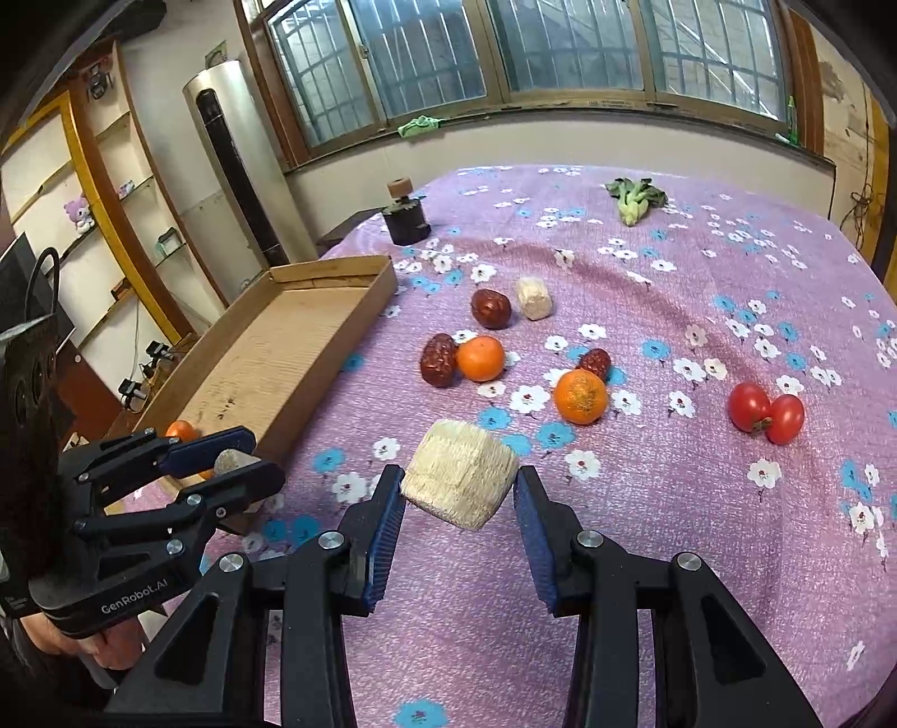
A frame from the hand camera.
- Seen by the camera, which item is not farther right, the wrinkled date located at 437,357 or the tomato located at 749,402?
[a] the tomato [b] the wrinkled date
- [b]
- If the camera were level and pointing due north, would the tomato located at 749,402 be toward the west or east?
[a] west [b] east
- [b]
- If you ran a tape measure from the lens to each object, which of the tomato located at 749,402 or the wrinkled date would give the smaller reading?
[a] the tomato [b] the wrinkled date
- [a]
